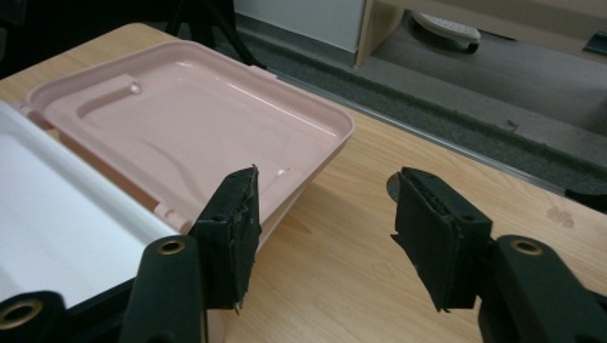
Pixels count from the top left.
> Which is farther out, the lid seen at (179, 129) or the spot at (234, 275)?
The lid seen at (179, 129).
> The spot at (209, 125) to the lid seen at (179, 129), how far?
24 mm.
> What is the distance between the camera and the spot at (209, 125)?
262 mm.
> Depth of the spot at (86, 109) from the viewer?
254 mm.
